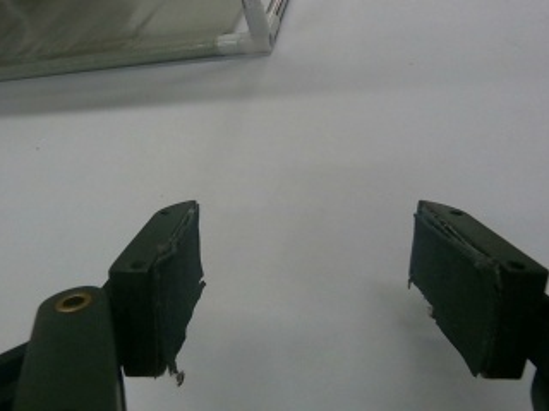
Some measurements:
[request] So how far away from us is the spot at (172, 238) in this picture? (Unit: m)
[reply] 0.079
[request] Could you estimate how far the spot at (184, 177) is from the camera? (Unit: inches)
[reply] 7.1
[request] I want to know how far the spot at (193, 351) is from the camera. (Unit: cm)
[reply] 13.0
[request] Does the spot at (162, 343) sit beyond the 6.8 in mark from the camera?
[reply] no
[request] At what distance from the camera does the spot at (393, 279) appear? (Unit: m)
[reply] 0.127
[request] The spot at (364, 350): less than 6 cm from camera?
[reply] no
